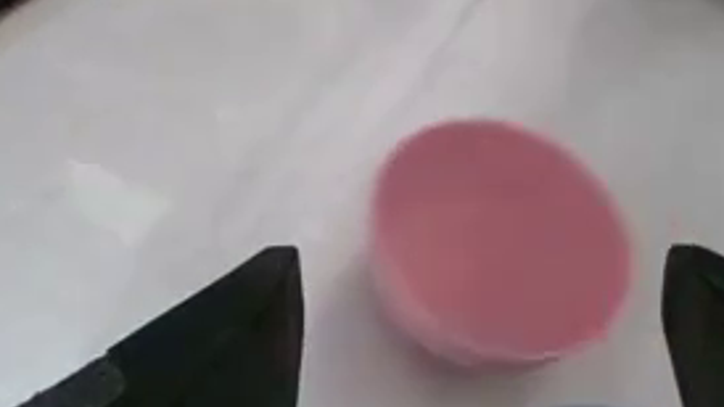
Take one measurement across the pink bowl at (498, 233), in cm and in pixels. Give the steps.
True size ~ 14.4 cm
Opposite edges: (373, 243), (627, 243)
Size in pixels = 627 - 373 = 254 px
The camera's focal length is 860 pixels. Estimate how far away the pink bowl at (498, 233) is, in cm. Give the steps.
Distance from the camera = focal length * true size / size in pixels = 860 * 14.4 / 254 = 48.8 cm
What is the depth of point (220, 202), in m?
0.512
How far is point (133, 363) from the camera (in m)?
0.074
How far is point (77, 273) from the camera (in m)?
0.459
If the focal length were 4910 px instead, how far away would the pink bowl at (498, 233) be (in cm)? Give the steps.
Distance from the camera = focal length * true size / size in pixels = 4910 * 14.4 / 254 = 278.4 cm
